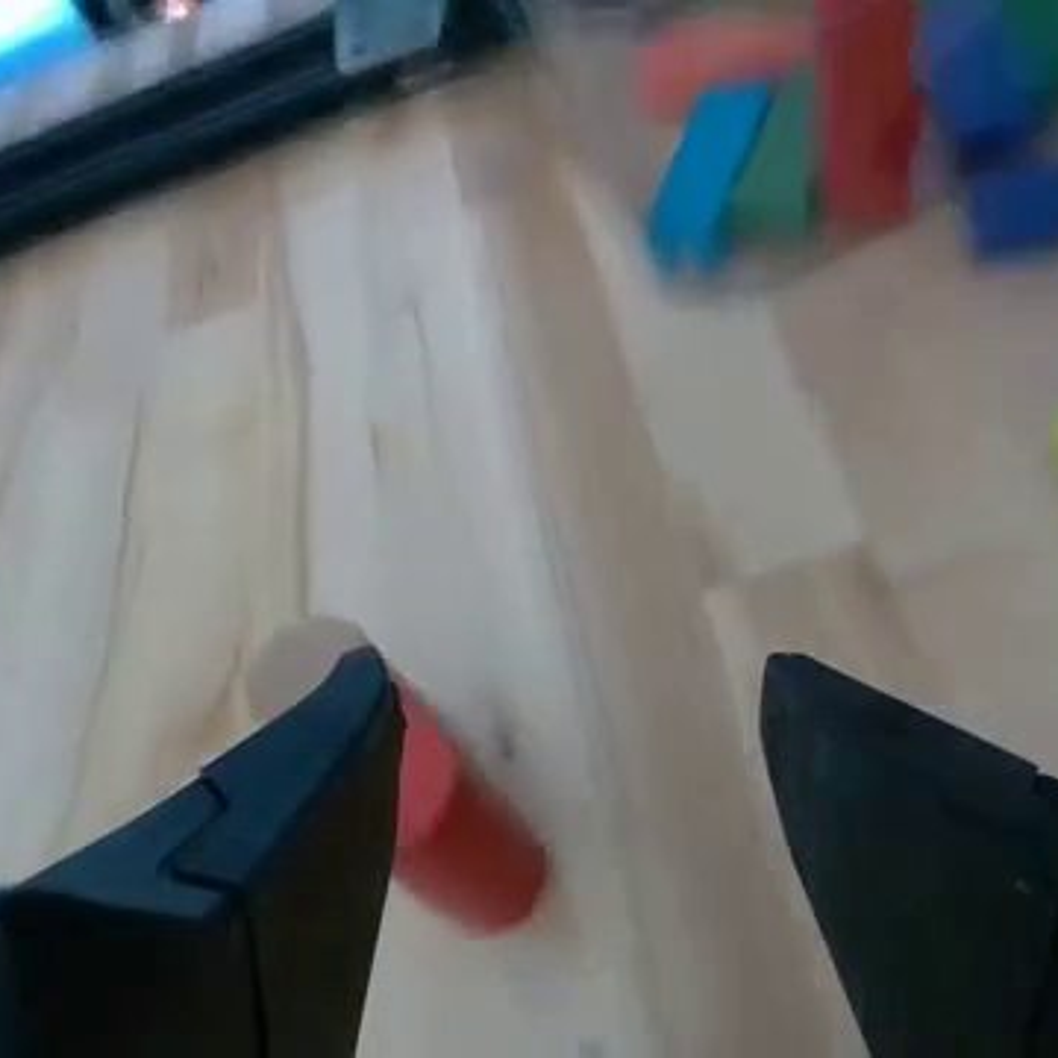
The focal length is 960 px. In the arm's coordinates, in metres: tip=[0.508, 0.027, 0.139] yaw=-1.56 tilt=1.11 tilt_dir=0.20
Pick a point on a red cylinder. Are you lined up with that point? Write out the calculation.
Red cylinder: pixel (459, 833)
Going straight down, the gripper lands at: (751, 1000)
Offset right in the image ≈ -0.045 m
Offset up in the image ≈ 0.022 m
Image right, in the arm's axes = (cos(yaw), sin(yaw)) = (cos(-1.56), sin(-1.56)) = (0.011, -1.000)
Image up, in the arm's axes = (-sin(yaw), cos(yaw)) = (1.000, 0.011)
Move = offset right × image right + offset up × image up = -0.045 × (0.011, -1.000) + 0.022 × (1.000, 0.011) = (0.022, 0.045) m
Target = tip + move = (0.508, 0.027) + (0.022, 0.045) = (0.530, 0.072) m
Length of the move = √(0.022² + 0.045²) = 0.050 m
Lined up (within 0.02 m)? 0.050 ≥ 0.02, so no
